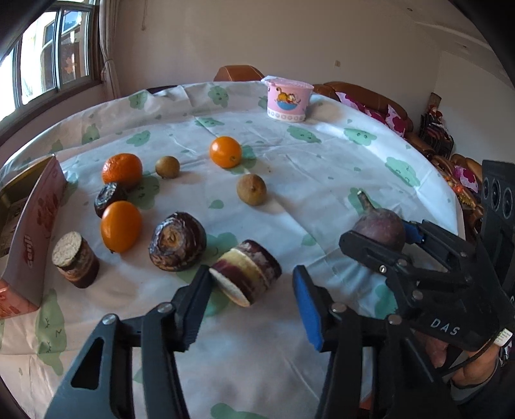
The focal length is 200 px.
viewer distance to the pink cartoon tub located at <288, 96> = 325mm
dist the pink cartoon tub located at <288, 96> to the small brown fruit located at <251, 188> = 278mm
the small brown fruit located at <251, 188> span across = 26mm
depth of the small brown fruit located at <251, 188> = 163mm
